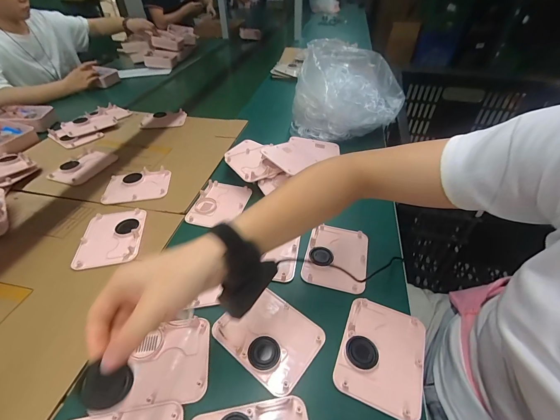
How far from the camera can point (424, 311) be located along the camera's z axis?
1.678ft

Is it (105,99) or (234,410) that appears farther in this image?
(105,99)

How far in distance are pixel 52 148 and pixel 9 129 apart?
0.450 feet

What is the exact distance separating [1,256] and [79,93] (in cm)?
86.0

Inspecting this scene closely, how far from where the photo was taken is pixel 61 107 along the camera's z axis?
105.0 centimetres

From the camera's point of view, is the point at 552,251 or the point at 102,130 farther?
the point at 102,130

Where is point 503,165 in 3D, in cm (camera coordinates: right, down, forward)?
(18.6, -3.7, 23.1)

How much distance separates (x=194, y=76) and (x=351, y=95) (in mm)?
1020

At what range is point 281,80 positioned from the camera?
1.086 meters

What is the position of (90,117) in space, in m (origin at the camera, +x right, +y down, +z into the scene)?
(-0.552, -0.270, 0.813)

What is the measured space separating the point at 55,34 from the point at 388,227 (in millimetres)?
1538

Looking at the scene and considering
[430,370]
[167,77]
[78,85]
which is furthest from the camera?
[167,77]

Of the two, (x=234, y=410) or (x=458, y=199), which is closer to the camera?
(x=458, y=199)

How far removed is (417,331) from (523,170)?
240 mm

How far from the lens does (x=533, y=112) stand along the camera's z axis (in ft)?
0.745

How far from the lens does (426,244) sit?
612mm

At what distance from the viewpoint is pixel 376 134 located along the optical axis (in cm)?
88.8

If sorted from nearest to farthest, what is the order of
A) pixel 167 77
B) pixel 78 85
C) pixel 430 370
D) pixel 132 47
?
pixel 430 370 < pixel 78 85 < pixel 167 77 < pixel 132 47

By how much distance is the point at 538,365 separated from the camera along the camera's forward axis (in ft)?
0.730

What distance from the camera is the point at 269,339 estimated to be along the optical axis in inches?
13.82

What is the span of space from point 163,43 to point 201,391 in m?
1.459

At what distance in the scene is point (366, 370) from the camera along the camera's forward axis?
32.9 centimetres

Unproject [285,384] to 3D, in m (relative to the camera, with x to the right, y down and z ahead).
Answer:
(0.006, 0.197, 0.315)
